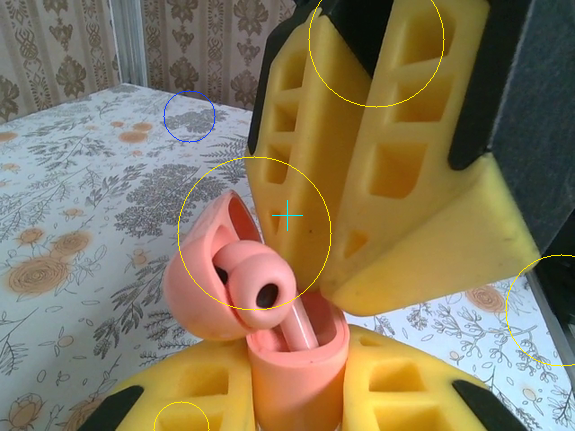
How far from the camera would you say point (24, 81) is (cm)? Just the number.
54.9

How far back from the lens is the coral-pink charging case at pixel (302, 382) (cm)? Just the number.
6.4

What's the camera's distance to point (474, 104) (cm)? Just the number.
5.0

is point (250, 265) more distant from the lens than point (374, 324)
No.

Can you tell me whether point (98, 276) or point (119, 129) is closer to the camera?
point (98, 276)

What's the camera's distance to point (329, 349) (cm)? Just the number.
6.6

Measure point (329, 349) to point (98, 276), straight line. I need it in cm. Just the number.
28.5

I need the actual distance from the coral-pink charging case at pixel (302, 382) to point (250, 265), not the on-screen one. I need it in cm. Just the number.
2.4

